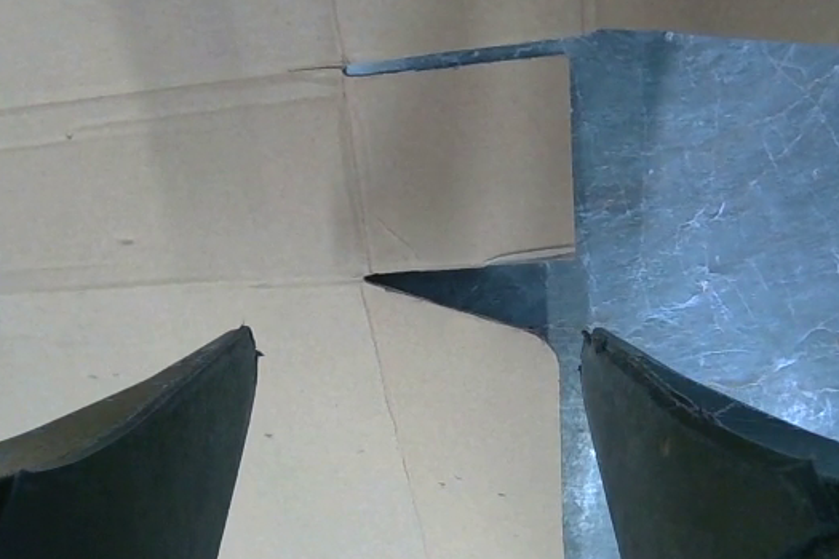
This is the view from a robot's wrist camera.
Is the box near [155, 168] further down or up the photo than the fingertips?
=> Up.
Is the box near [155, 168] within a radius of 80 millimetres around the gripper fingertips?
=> No.
